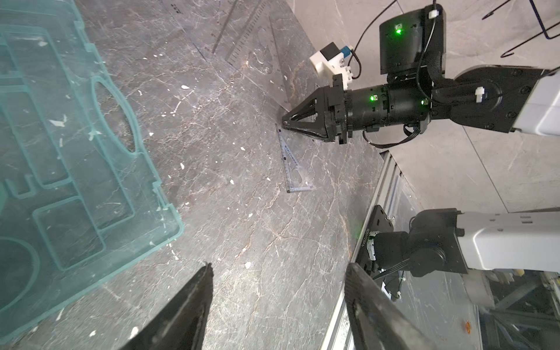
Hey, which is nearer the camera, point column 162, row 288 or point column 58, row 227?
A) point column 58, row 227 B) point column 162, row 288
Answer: A
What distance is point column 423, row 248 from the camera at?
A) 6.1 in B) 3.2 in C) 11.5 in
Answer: C
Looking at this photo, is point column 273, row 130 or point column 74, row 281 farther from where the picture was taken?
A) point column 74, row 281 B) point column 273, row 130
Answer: B
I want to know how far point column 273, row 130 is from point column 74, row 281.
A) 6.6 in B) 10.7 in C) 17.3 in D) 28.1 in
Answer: B
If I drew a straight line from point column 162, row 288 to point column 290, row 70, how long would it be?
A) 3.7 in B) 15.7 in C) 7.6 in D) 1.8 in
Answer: B
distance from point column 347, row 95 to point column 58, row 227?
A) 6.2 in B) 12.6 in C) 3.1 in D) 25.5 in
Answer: B
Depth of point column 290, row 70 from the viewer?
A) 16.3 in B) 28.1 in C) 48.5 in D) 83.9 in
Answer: A
